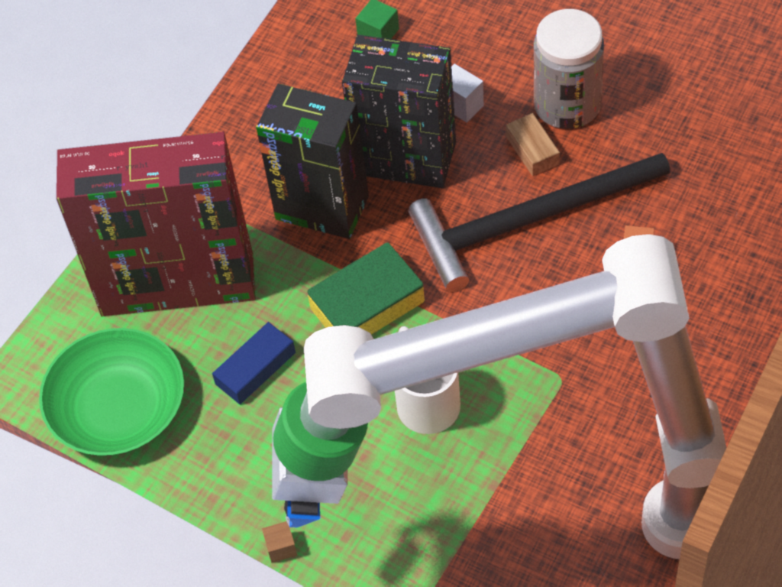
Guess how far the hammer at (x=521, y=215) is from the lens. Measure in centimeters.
195 cm

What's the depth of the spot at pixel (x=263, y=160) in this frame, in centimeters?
190 cm

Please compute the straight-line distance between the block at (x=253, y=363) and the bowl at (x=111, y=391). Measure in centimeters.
16 cm

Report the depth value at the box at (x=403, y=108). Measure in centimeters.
190 cm

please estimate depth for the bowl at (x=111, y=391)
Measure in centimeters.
189 cm

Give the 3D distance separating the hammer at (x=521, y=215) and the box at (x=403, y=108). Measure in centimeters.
18 cm

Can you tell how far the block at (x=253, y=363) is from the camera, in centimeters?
187 cm

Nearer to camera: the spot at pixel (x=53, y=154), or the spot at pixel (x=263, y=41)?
The spot at pixel (x=263, y=41)

